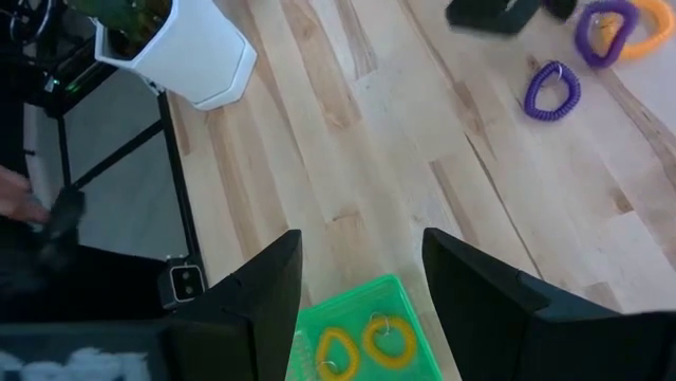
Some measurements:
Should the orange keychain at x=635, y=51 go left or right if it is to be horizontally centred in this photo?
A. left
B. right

A

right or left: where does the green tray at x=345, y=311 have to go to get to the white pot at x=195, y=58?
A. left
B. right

A

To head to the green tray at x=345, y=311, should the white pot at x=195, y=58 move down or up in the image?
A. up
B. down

B

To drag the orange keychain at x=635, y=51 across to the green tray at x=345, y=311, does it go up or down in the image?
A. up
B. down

B

